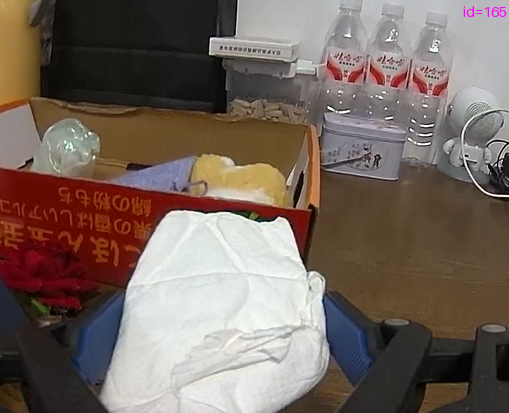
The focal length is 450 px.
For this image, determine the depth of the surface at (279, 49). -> about 0.490 meters
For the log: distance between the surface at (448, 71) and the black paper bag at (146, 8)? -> about 0.427 meters
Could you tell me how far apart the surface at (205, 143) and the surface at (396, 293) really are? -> about 0.256 meters
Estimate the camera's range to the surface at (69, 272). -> about 0.234 meters
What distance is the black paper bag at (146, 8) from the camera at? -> about 0.542 meters
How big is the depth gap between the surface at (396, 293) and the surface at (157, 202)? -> about 0.061 meters
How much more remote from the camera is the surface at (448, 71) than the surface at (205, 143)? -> about 0.106 meters
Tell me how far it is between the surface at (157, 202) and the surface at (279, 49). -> about 0.317 meters
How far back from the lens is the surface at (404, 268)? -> about 0.338 meters
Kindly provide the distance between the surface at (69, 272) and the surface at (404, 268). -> about 0.246 meters
